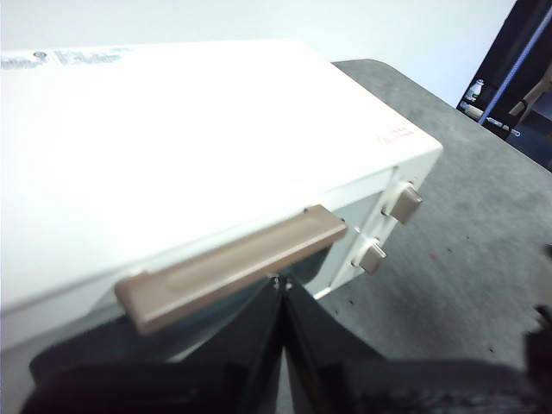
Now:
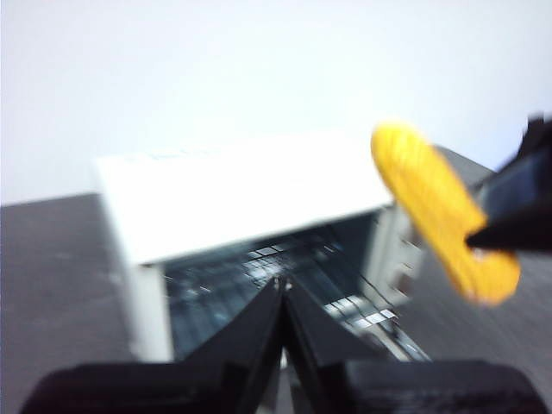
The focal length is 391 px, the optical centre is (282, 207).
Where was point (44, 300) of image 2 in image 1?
out of view
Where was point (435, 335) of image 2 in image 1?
[396, 312]
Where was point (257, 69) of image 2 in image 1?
out of view
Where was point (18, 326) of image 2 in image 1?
out of view
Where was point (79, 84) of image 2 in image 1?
out of view
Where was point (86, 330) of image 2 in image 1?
out of view
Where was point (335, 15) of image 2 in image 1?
out of view
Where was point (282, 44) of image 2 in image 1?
out of view
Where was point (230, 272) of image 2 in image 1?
hidden
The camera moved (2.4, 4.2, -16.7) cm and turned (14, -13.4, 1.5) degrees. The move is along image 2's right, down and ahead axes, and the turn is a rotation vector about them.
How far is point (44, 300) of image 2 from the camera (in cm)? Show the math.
Match in image 1: out of view, so can't triangulate
Depth by eye ≈ 52.9 cm
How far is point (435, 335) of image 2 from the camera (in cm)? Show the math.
Match in image 1: (396, 312)
Lens distortion: small
With the camera's turn undone = (396, 312) rotated by (-14, 13.4, -1.5) degrees = (530, 439)
Disparity in y = 439 - 335 = 104 px
Pixels from centre = 439 - 207 = 232 px
Depth = (focal length · move down - pixels from centre · move ahead) / disparity = (391 · 4.2 - 232 · (-16.7)) / 104 = (1642.2 - (-3874.4)) / 104 = 5516.6 / 104 = 53.0 cm
